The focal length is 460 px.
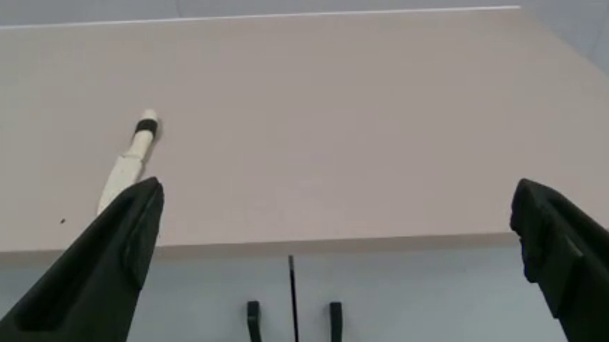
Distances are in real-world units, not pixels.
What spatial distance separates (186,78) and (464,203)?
38.6 cm

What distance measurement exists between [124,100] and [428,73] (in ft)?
1.256

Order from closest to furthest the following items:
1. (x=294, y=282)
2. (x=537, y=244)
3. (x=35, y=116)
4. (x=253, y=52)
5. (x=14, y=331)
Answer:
1. (x=14, y=331)
2. (x=537, y=244)
3. (x=294, y=282)
4. (x=35, y=116)
5. (x=253, y=52)

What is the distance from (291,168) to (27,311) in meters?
0.374

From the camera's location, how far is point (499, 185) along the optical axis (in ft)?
1.393

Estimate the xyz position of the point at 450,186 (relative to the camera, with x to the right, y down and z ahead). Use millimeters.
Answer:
(135, 15, 424)

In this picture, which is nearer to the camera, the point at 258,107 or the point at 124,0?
the point at 258,107

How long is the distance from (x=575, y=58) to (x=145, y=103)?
0.579 meters

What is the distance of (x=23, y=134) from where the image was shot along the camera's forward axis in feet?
1.667

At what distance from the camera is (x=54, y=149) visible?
0.481 meters

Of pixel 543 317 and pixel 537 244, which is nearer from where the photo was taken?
pixel 537 244

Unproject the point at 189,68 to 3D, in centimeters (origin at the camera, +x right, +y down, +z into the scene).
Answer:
(-15.5, -13.6, 62.9)

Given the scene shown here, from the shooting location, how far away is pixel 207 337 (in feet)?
1.591

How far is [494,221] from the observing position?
1.277ft

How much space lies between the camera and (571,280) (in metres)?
0.094

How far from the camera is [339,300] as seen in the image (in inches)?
17.52

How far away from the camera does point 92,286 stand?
0.271 ft
